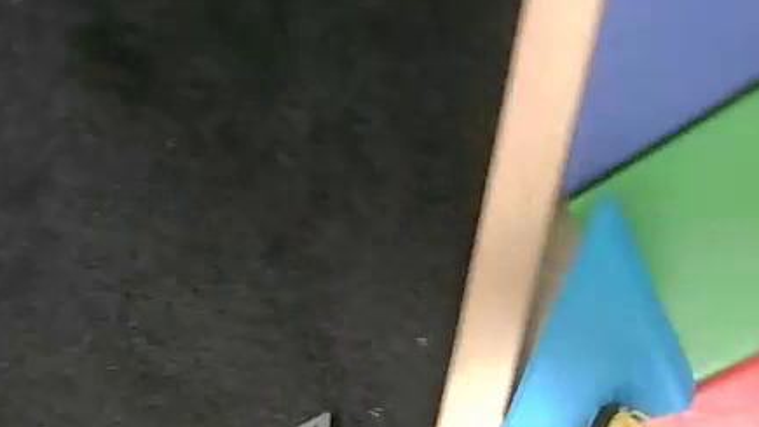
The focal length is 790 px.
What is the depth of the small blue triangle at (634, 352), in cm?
12.3
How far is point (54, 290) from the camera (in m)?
0.155
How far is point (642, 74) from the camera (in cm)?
11.7
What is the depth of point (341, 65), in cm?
12.8
